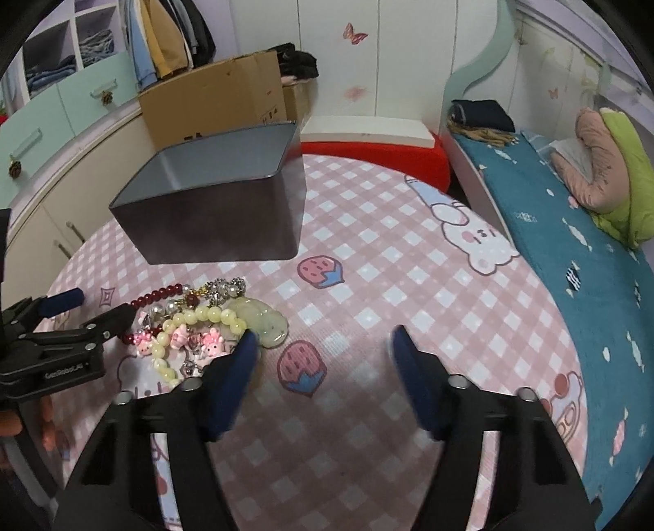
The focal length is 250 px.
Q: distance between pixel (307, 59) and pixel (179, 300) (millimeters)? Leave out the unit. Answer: 1243
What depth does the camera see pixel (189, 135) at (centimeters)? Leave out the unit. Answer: 70.3
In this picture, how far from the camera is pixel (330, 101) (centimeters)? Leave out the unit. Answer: 120.5
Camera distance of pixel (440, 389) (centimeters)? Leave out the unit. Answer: 7.3
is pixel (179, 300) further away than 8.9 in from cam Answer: no
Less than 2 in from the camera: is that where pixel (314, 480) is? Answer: no
